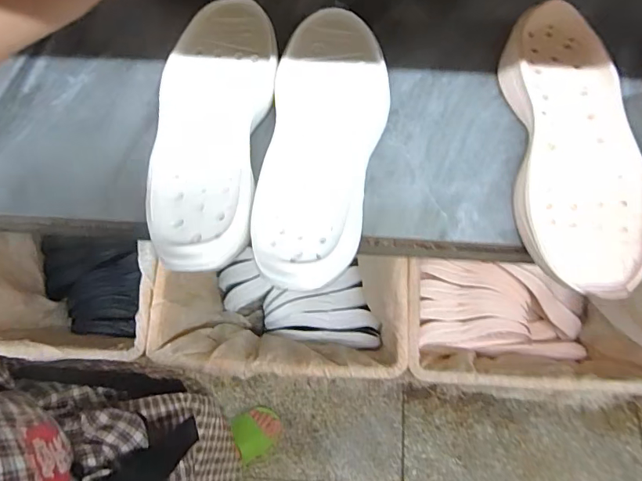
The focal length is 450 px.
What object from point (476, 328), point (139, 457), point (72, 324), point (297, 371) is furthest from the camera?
point (72, 324)

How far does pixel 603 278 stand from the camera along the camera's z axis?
0.351m

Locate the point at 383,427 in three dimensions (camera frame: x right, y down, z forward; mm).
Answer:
(169, 506, 1228)

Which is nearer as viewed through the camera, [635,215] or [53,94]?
[635,215]

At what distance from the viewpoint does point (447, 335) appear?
97.4cm

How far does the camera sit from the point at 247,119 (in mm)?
419

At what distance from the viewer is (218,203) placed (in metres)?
0.377

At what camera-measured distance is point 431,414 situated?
4.033ft

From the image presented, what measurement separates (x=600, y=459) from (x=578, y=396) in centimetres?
55.1

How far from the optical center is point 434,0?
1.759 feet

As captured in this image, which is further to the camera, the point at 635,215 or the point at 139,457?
the point at 139,457

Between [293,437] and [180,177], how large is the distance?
101.0 centimetres

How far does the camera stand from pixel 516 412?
4.056 feet

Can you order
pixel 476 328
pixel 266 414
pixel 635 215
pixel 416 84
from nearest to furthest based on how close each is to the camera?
pixel 635 215 < pixel 416 84 < pixel 476 328 < pixel 266 414

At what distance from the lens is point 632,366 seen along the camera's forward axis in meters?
0.856

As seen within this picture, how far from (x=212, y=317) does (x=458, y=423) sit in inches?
28.09

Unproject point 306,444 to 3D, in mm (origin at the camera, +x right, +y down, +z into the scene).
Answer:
(-39, 546, 1213)

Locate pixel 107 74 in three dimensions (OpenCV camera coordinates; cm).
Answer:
(-22.6, -17.6, 47.0)

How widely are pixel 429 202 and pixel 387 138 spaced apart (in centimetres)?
7.7

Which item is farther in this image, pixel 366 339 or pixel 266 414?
pixel 266 414

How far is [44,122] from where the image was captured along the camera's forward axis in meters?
0.452

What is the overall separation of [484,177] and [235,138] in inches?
9.13

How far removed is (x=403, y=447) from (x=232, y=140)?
106.7cm
